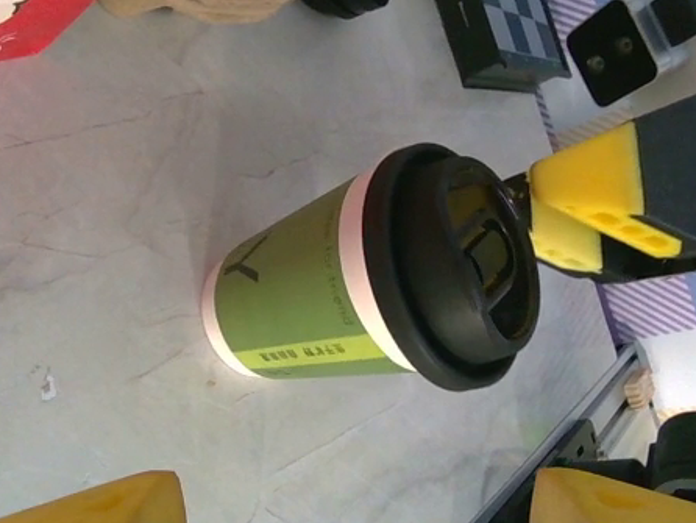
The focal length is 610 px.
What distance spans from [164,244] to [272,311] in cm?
6.7

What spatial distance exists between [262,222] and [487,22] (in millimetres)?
318

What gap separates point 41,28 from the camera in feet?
0.721

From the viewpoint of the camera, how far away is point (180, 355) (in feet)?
0.853

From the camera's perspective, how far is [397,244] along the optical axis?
0.193 meters

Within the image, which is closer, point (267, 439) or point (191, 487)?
point (191, 487)

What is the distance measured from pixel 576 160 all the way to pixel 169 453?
0.194 m

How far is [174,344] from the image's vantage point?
25.9cm

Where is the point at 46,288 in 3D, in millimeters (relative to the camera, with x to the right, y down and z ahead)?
(-111, 10, 225)

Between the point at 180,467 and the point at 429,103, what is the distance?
34.6 cm

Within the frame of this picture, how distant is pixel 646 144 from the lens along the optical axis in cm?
21.9

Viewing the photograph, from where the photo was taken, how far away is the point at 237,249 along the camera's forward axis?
0.266 metres

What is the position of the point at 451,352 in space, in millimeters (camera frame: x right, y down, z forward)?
(33, 29, 196)

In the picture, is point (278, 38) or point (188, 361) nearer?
point (188, 361)

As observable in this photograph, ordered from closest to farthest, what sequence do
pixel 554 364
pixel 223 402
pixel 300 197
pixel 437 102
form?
pixel 223 402, pixel 300 197, pixel 437 102, pixel 554 364

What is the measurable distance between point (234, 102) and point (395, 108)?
15.6 centimetres

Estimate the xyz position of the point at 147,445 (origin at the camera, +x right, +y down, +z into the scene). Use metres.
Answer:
(-0.078, 0.072, 0.238)

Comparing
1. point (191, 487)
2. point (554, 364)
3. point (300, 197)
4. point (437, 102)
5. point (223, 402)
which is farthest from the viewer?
point (554, 364)

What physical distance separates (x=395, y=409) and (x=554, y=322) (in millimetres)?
266

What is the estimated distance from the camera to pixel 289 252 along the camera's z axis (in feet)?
0.736

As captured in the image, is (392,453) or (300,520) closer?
(300,520)

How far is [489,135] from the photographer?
562mm

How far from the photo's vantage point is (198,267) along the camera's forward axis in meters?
0.279
